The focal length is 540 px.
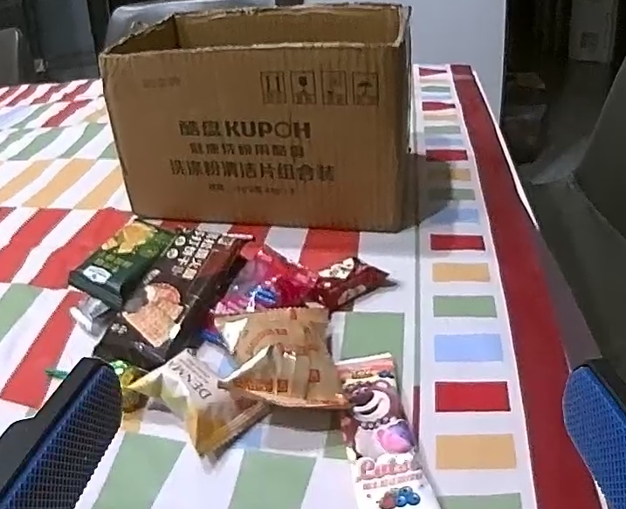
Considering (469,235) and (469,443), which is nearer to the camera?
(469,443)

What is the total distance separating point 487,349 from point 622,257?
0.57 meters

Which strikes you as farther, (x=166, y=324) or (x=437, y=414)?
(x=166, y=324)

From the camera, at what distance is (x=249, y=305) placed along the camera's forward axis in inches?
12.55

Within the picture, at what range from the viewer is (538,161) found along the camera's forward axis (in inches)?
79.77

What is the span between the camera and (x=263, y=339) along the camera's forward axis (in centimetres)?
27.4

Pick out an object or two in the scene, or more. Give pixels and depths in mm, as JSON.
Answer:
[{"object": "open cardboard box", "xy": [261, 133], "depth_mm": 378}, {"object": "green pack", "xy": [121, 264], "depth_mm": 354}, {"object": "gold packet", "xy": [283, 355], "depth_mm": 264}, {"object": "dark biscuit pack", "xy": [169, 303], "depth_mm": 329}, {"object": "pink bear packet", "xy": [392, 460], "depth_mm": 240}, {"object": "white packet", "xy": [209, 403], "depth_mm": 262}]

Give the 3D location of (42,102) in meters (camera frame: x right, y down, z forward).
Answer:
(-0.459, -0.243, 0.798)

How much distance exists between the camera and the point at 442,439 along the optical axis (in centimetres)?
25.9

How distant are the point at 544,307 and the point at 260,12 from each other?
35.5 cm

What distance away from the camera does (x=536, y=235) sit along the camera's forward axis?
0.39 meters

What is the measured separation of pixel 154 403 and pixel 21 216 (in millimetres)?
299

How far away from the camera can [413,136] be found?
21.88 inches

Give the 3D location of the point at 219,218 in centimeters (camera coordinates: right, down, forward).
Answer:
(-7.7, -2.9, 43.7)

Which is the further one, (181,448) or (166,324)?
(166,324)

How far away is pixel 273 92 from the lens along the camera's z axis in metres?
0.36

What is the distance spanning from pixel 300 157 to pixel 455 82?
1.344ft

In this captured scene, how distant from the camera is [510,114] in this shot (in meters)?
1.91
